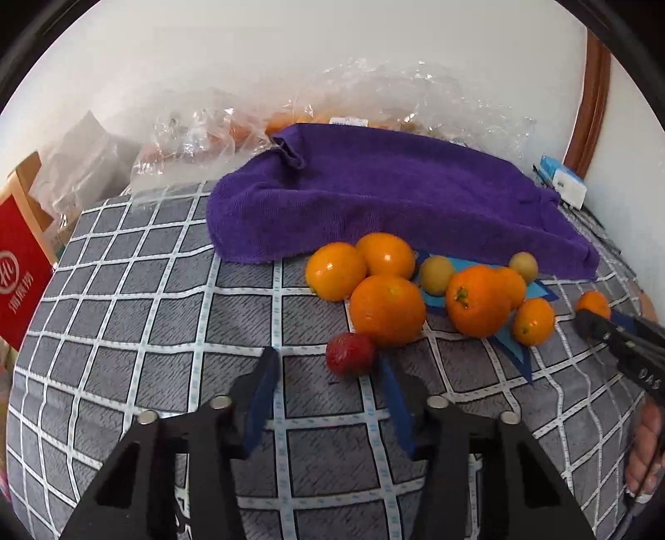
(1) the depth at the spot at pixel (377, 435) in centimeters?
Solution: It's about 9.9 centimeters away.
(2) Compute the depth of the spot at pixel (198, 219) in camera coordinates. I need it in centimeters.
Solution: The depth is 19.4 centimeters.
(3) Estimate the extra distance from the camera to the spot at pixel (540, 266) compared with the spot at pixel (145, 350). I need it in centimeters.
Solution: 5.6 centimeters farther.
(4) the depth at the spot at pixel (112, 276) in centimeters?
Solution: It's 14.9 centimeters away.
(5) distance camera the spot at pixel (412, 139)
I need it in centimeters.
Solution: The camera is 28.5 centimeters from the spot at pixel (412, 139).
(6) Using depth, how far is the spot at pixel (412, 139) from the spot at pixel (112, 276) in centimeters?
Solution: Just about 36.6 centimeters.
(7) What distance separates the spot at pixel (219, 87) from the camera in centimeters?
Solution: Its depth is about 32.4 centimeters.
